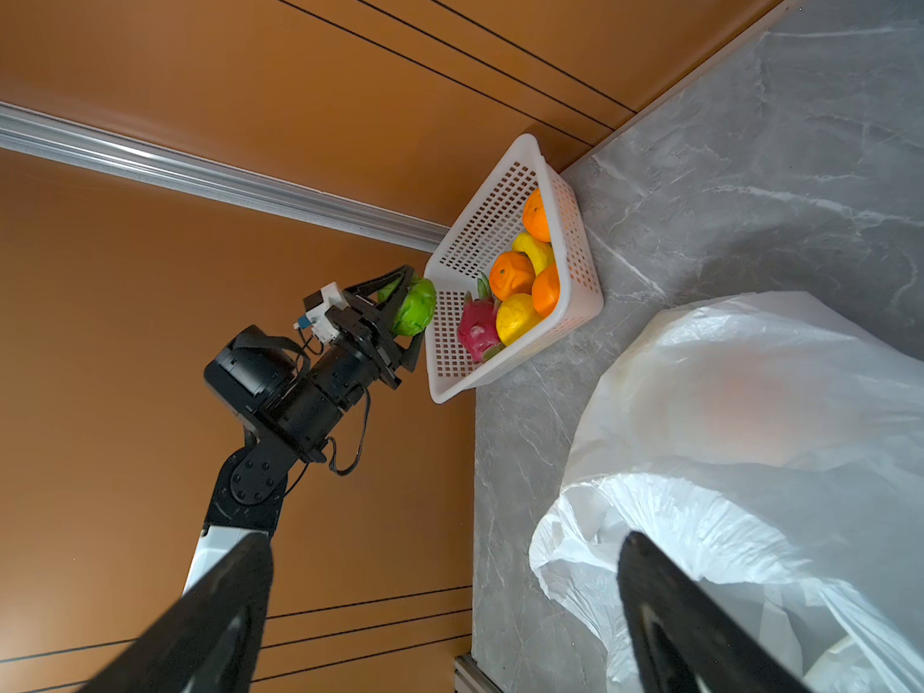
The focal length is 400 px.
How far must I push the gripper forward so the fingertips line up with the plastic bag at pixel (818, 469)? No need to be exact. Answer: 9 centimetres.
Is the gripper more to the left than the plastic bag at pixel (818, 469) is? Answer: Yes.
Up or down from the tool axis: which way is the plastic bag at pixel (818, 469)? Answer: Down.
